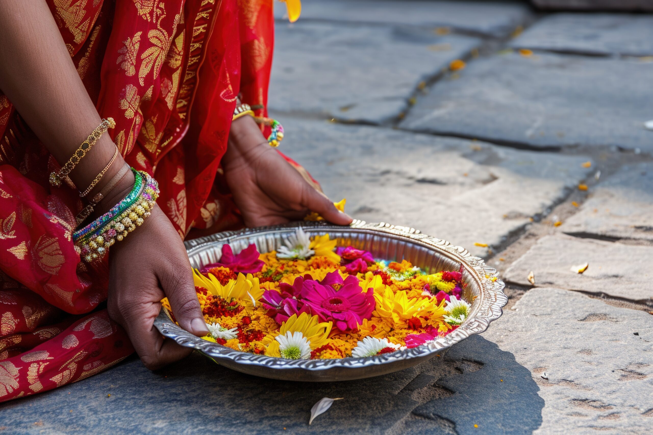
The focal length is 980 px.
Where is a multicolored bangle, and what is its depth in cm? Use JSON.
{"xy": [118, 219], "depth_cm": 68.4}
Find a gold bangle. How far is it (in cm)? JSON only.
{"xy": [81, 152], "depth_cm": 67.8}
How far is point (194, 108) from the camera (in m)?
0.809
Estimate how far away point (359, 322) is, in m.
0.685
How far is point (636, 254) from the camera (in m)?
0.894
